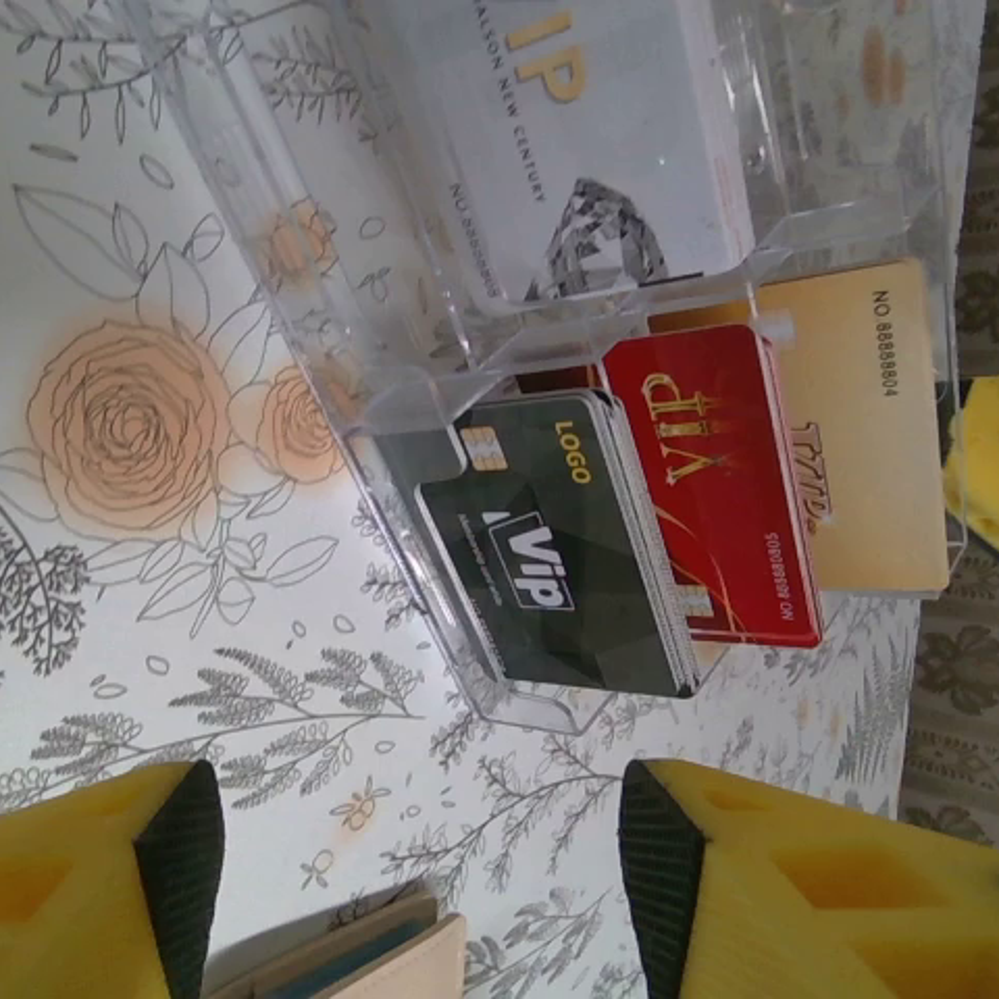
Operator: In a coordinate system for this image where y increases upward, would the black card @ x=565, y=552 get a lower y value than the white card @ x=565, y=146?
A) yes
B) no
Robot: A) yes
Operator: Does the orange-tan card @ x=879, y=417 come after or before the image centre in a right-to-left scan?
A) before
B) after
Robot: A) before
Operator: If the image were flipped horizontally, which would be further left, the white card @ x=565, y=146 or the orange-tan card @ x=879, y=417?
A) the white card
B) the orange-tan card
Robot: B) the orange-tan card
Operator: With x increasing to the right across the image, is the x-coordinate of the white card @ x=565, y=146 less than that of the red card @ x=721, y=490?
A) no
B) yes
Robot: B) yes
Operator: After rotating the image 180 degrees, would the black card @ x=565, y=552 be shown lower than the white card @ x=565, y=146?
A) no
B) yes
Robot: A) no
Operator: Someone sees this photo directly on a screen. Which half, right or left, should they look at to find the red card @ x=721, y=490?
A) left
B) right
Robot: B) right
